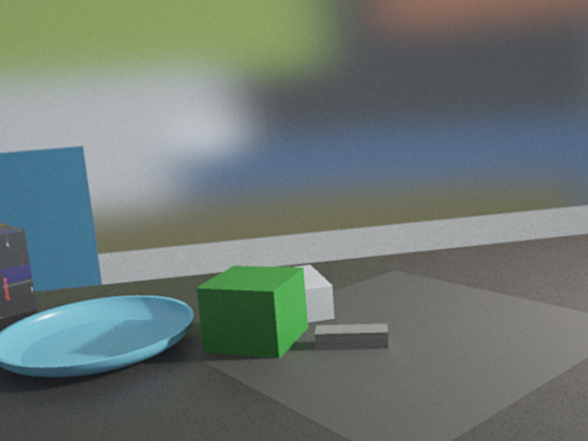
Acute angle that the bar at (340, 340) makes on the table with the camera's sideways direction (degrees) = 7
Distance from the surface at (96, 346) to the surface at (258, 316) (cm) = 17.1
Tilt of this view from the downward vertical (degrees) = 79
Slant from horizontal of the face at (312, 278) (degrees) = 0
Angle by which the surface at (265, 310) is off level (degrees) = 90
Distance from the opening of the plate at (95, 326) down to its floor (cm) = 1.8
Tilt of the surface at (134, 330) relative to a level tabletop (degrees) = 0
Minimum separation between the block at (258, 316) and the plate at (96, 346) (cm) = 1.8
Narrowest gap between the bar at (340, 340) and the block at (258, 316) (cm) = 2.1
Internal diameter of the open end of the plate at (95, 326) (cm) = 18.1
